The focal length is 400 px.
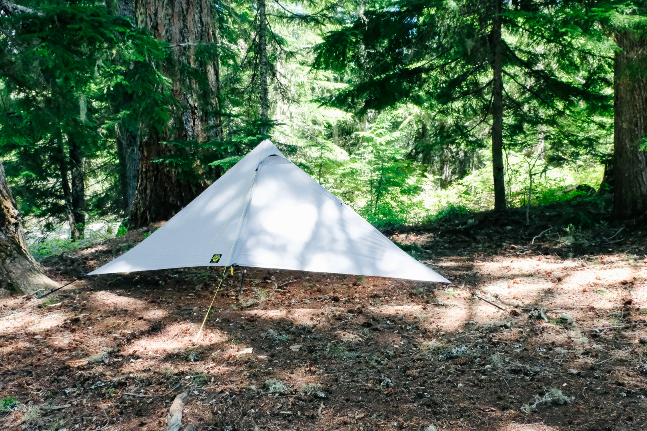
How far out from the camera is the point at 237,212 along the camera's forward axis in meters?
3.83

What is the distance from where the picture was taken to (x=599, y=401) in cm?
219

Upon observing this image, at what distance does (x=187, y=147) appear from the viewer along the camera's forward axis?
562 cm

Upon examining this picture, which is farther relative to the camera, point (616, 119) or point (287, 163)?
point (616, 119)

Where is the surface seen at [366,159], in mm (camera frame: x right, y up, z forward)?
(1191, 1561, 11069)

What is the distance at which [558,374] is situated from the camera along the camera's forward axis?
2506 millimetres

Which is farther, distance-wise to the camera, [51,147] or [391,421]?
[51,147]

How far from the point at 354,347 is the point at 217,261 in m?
1.35

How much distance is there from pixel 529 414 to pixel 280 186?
2.85m

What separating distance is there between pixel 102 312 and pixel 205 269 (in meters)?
1.62

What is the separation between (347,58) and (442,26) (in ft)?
6.19

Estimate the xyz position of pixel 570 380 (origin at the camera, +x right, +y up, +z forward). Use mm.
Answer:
(1526, -1022, 2431)

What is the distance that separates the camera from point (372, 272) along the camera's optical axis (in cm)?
340

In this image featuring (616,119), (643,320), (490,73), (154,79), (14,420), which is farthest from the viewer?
(490,73)

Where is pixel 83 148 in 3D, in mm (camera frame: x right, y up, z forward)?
(-4855, 1360, 8083)

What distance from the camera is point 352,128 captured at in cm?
1609

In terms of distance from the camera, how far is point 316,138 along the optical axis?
38.3ft

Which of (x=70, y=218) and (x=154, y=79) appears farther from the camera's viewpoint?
(x=70, y=218)

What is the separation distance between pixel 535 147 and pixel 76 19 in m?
18.1

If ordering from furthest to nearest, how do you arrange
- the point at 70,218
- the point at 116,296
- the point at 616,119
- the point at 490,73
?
the point at 70,218 → the point at 490,73 → the point at 616,119 → the point at 116,296

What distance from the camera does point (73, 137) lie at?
6840 millimetres

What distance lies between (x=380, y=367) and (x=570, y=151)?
704 cm

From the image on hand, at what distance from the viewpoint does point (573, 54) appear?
6.90 meters
